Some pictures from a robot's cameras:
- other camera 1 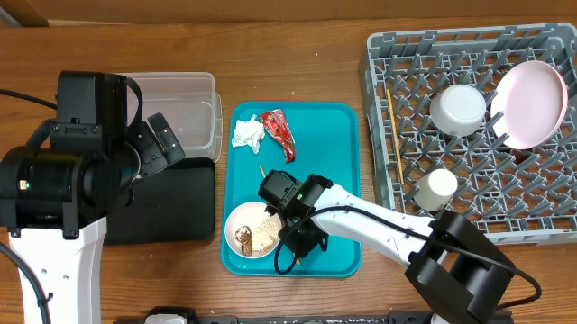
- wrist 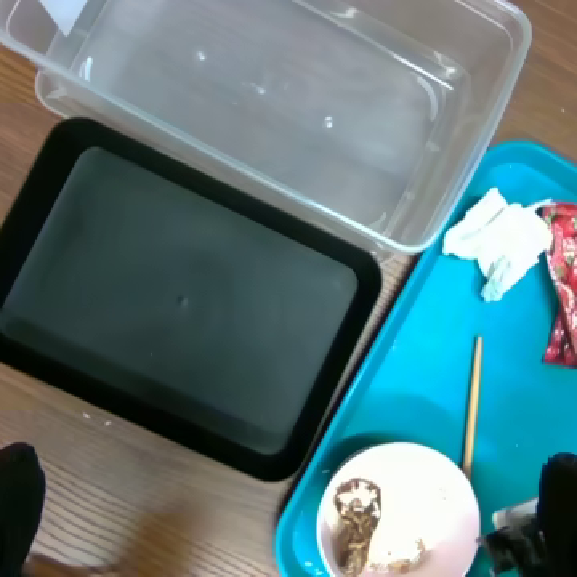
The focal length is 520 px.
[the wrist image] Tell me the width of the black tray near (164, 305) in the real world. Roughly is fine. 19 centimetres wide.
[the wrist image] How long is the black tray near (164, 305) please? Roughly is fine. My estimate is 28 centimetres.
